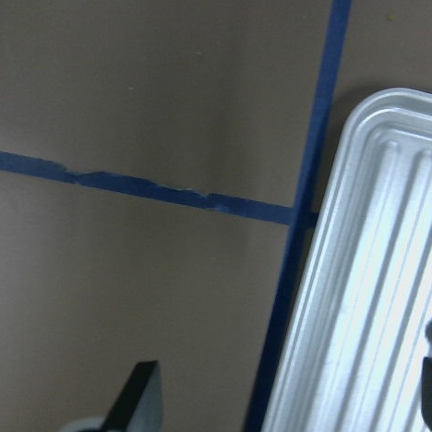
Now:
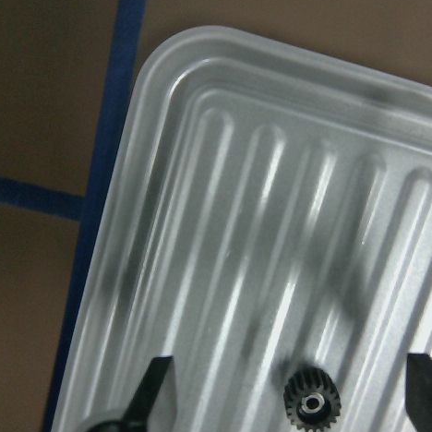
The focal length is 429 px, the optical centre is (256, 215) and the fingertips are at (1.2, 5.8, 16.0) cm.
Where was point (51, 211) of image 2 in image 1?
[269, 219]
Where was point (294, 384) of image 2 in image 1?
out of view
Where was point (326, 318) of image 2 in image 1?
out of view
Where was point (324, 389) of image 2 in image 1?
out of view
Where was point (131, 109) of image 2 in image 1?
[340, 146]
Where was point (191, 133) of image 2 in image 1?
[372, 160]
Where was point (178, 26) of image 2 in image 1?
[364, 86]
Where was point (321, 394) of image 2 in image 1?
out of view
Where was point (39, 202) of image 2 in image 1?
[260, 213]
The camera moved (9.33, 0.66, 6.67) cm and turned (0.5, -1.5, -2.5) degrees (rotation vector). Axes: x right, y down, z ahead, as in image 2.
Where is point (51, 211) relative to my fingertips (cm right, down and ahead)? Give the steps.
Same point in image 1: (269, 219)
Lens distortion: small
Without the rotation = (269, 219) rotated by (-0.5, 1.5, 2.5) degrees = (280, 224)
Parallax in x = 280 - 51 = 229 px
Pixels from centre = 280 - 256 = 24 px
Depth = (focal length × move right - pixels from centre × move ahead) / parallax = (429 × 9.33 - 24 × 6.67) / 229 = (4002.57 - 160.08) / 229 = 3842.49 / 229 = 16.8 cm
Right of the camera = (x - centre x) × depth / focal length = (51 - 256) × 16.8 / 429 = -8.0 cm
Down from the camera = (y - centre y) × depth / focal length = (211 - 215) × 16.8 / 429 = -0.2 cm
Offset = (right, down, depth) - fingertips = (-8.0, -0.2, 16.8) - (1.2, 5.8, 16.0) = (-9.2, -6.0, 0.8) cm
Between the fingers? no
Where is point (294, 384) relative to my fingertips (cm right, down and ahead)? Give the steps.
Same point in image 1: out of view, so can't triangulate
Depth by eye ≈ 16.7 cm
Right of the camera = (x - centre x) × depth / focal length = (294 - 256) × 16.7 / 429 = 1.5 cm
Down from the camera = (y - centre y) × depth / focal length = (384 - 215) × 16.7 / 429 = 6.6 cm
Offset = (right, down, depth) - fingertips = (1.5, 6.6, 16.7) - (1.2, 5.8, 16.0) = (0.3, 0.8, 0.7) cm
Between the fingers? maybe
